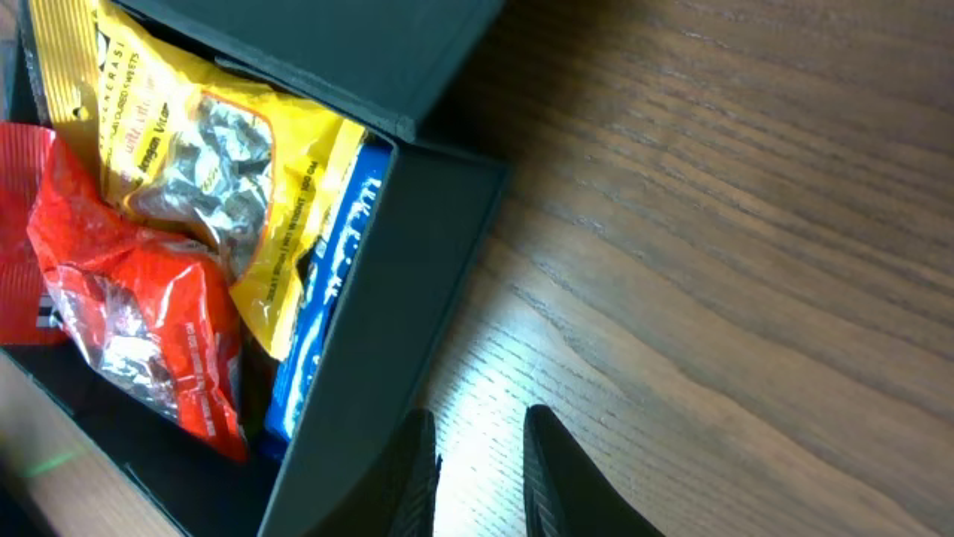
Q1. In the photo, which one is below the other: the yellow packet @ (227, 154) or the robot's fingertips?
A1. the robot's fingertips

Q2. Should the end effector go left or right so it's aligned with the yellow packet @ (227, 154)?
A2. left

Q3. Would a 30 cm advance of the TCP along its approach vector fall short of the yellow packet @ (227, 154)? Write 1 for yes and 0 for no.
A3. 0

